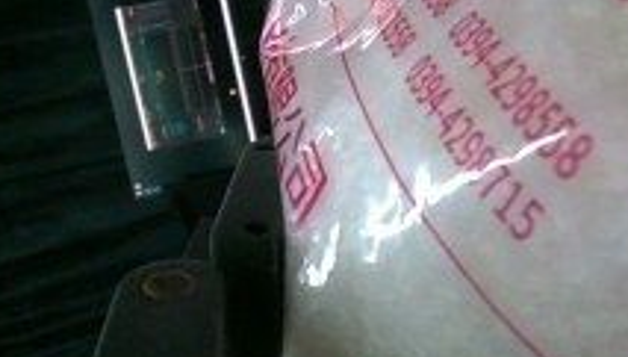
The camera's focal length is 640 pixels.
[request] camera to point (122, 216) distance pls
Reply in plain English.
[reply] Point (122, 216) is at a depth of 8.7 ft.
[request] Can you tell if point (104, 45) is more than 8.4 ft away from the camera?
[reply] No
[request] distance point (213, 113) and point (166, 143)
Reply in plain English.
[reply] The segment joining point (213, 113) and point (166, 143) has a length of 0.6 ft.
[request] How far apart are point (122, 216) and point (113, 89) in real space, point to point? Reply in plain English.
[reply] A string stretched from point (122, 216) to point (113, 89) would measure 2.7 ft.
